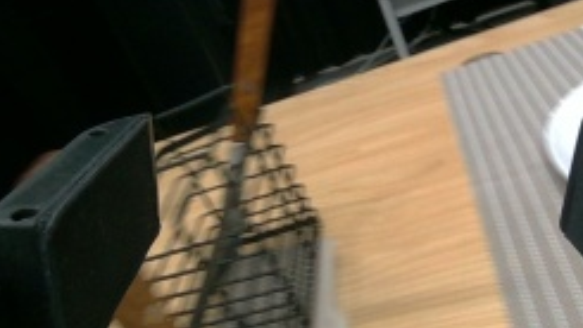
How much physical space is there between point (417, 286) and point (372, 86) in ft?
1.074

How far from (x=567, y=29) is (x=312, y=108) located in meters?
0.293

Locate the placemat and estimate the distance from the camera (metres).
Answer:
[543, 229], 0.318 metres

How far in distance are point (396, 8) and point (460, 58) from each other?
1448 millimetres

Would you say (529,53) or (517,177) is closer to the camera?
(517,177)

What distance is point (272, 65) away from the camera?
2.256m

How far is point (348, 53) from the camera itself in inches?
93.93

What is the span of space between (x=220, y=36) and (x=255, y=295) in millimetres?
1492

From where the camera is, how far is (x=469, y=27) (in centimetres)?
220.8

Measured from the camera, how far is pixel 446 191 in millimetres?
389

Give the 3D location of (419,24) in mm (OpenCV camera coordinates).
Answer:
(583, -632, 2284)

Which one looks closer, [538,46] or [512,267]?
[512,267]

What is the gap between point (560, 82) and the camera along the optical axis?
44.6 centimetres

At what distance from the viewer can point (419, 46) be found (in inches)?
87.69

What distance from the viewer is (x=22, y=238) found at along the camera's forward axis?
64 millimetres

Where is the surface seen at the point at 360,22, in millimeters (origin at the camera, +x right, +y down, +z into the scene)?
(315, -647, 2307)

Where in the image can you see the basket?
[246, 300]

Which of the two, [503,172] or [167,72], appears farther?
[167,72]

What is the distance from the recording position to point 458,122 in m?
0.461
